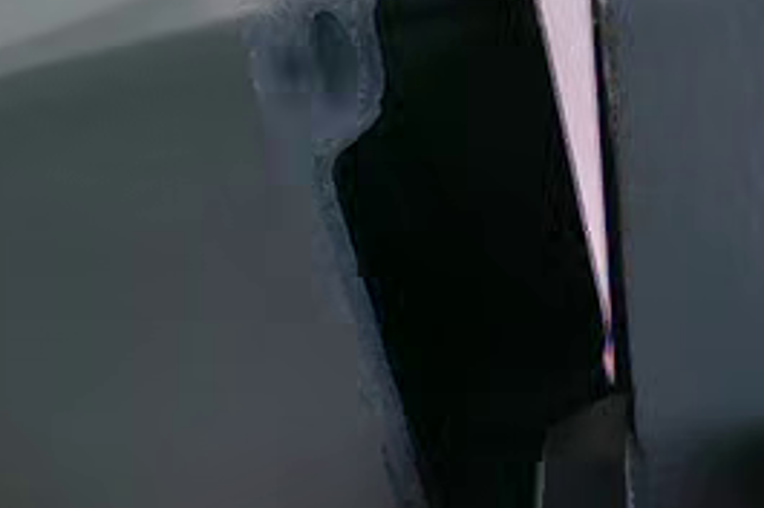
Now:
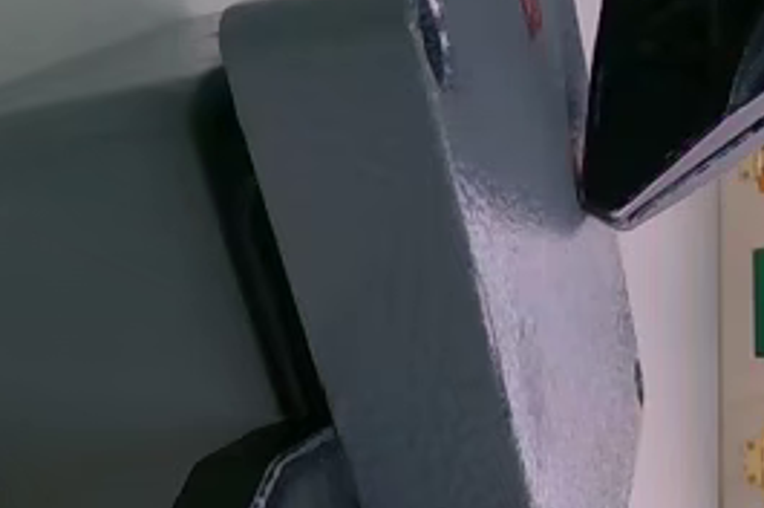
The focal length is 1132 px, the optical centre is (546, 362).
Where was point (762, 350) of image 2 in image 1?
out of view
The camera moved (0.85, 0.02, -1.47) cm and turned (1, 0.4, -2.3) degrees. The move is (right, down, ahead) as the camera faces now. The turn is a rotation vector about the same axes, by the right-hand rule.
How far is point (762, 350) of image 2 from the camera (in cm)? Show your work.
In image 1: out of view, so can't triangulate
Depth ≈ 58.9 cm
